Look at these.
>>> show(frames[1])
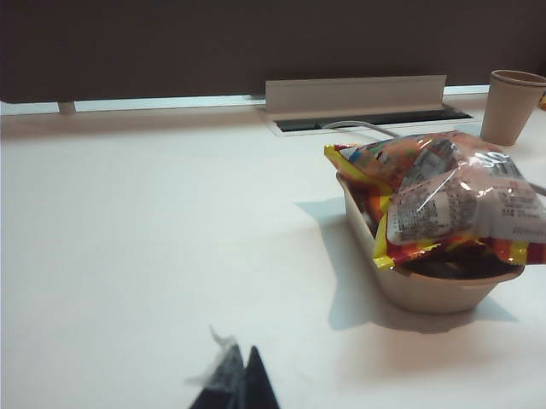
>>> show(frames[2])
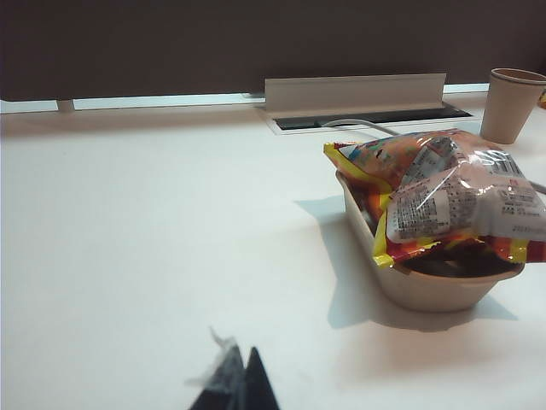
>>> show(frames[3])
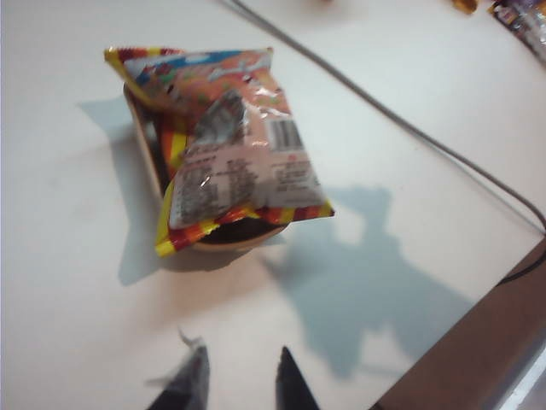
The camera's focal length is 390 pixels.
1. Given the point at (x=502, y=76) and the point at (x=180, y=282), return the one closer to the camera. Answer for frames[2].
Looks like the point at (x=180, y=282).
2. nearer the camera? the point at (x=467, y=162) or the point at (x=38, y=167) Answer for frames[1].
The nearer one is the point at (x=467, y=162).
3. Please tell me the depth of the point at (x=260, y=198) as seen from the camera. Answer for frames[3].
The point at (x=260, y=198) sits about 27.8 cm away.
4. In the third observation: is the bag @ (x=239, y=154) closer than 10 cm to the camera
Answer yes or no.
No
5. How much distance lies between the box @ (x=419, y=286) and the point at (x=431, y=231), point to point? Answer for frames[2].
~4.3 cm
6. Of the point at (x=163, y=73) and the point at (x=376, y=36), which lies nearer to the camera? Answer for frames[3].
I'd say the point at (x=163, y=73).
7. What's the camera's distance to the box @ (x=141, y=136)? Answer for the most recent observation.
Looks like 30.9 cm.
